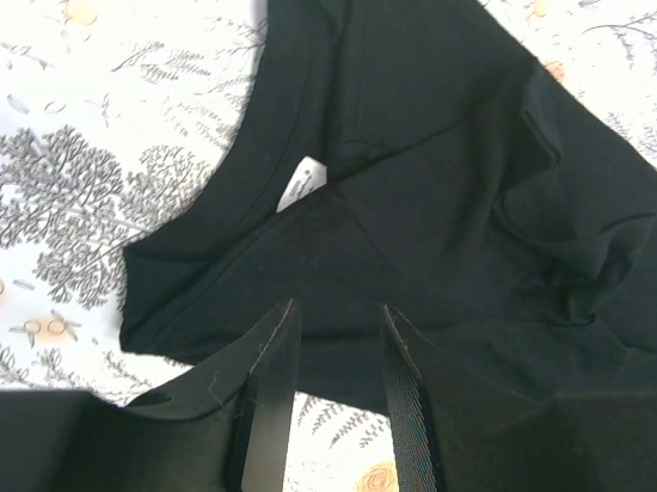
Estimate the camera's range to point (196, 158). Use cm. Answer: 20.6 cm
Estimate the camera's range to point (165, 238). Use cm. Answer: 20.8 cm
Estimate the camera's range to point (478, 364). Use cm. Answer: 29.6 cm
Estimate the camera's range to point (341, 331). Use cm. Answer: 25.4 cm
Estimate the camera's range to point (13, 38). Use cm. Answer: 17.1 cm
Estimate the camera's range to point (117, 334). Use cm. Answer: 21.7 cm
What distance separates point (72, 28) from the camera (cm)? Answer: 17.6 cm
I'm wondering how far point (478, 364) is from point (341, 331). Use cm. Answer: 10.3 cm
